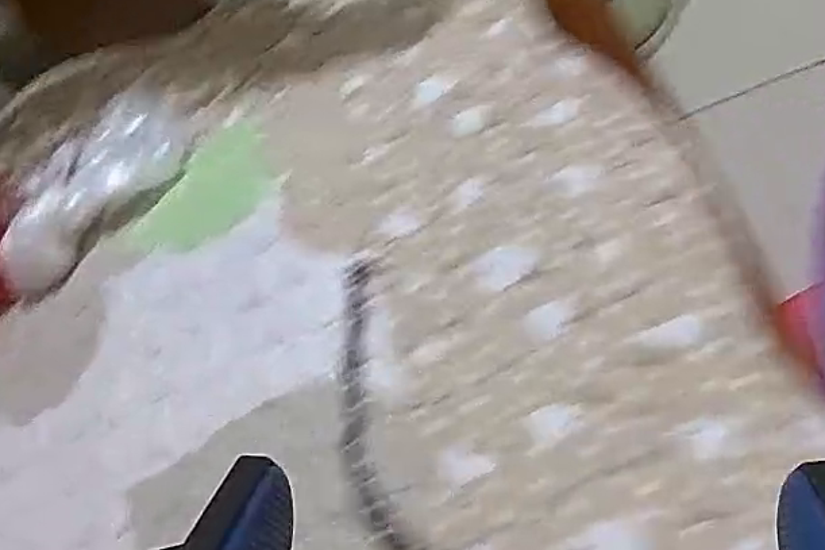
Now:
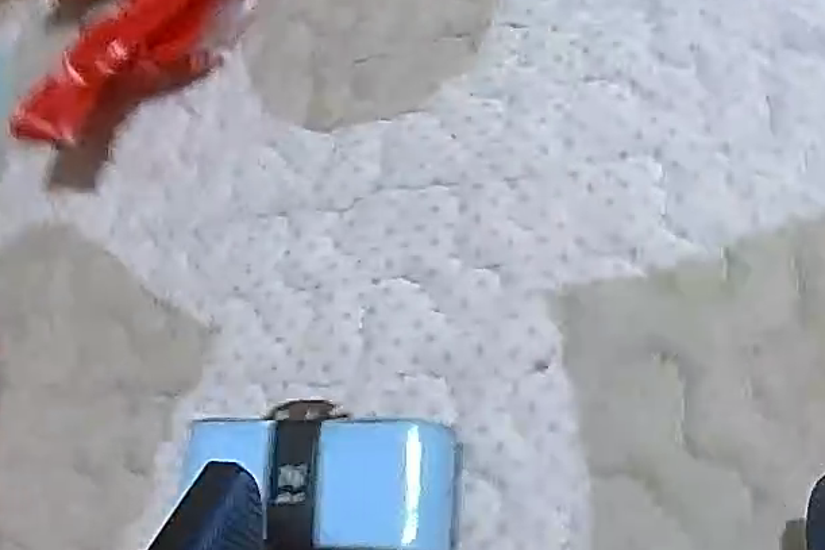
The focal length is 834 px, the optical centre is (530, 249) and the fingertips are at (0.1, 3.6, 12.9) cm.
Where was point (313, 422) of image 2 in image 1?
out of view
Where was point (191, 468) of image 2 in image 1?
out of view
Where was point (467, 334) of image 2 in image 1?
[89, 523]
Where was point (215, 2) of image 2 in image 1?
out of view
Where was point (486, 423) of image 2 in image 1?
out of view
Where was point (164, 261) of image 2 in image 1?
out of view
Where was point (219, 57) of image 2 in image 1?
out of view
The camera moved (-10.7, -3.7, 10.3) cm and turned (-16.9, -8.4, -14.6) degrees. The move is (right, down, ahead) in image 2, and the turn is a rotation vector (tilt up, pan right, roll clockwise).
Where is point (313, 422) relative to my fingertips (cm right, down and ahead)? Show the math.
Match in image 1: out of view, so can't triangulate
Depth by eye ~ 16.0 cm
Right of the camera ~ -4.3 cm
Down from the camera ~ 3.5 cm
Offset = (right, down, depth) - fingertips = (-4.3, 3.5, 16.0) - (0.1, 3.6, 12.9) = (-4.4, -0.1, 3.1) cm
Would the fingertips close on that exact spot? no
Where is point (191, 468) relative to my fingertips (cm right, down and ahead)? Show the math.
Match in image 1: out of view, so can't triangulate
Depth by eye ~ 16.8 cm
Right of the camera ~ -7.4 cm
Down from the camera ~ 4.8 cm
Offset = (right, down, depth) - fingertips = (-7.4, 4.8, 16.8) - (0.1, 3.6, 12.9) = (-7.5, 1.2, 3.9) cm
Would the fingertips close on that exact spot? no
